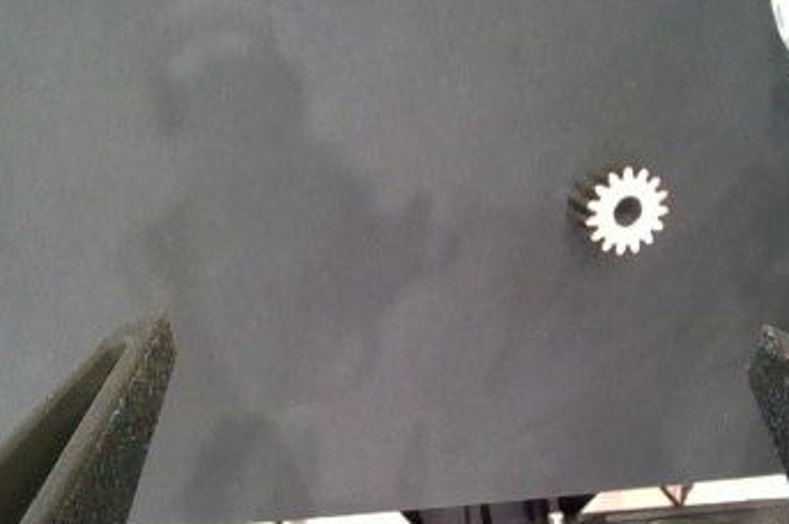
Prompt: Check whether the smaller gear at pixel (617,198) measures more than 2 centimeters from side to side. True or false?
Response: true

